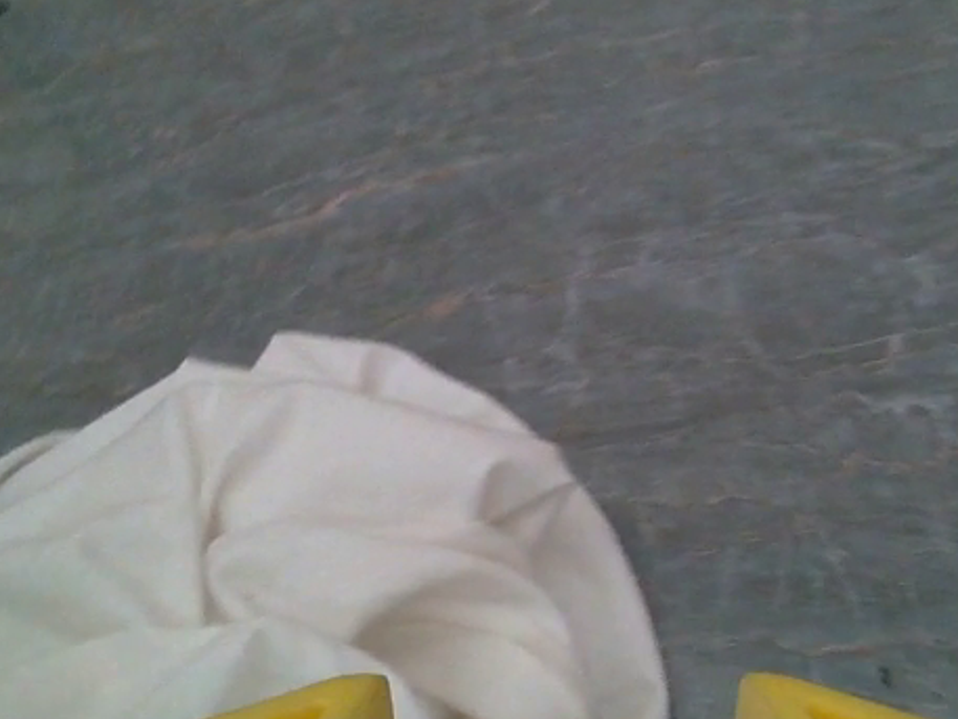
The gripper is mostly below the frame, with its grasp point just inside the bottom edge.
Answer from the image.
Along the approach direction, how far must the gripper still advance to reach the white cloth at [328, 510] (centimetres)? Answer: 13.2cm
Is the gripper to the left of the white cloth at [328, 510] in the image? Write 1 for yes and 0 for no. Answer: 0
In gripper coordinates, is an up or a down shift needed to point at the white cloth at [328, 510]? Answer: down
